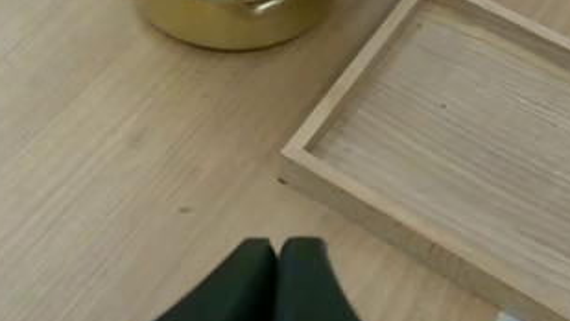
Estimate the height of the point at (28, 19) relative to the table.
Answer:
~0.0 centimetres.
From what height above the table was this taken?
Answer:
~32.3 centimetres.
